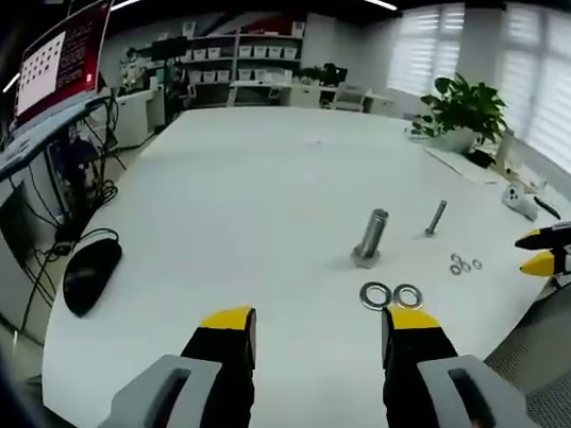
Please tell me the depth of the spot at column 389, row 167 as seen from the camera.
0.492 metres
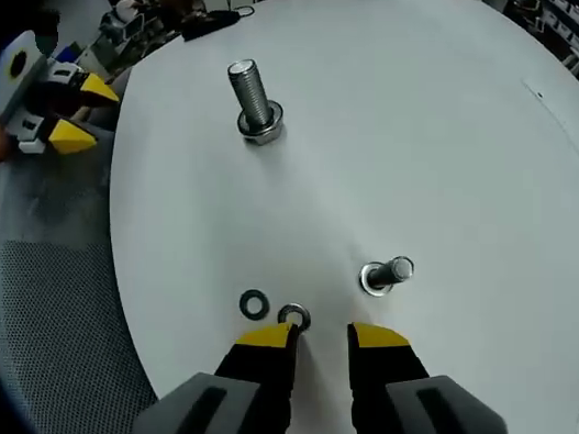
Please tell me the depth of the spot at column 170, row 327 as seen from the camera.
0.143 metres
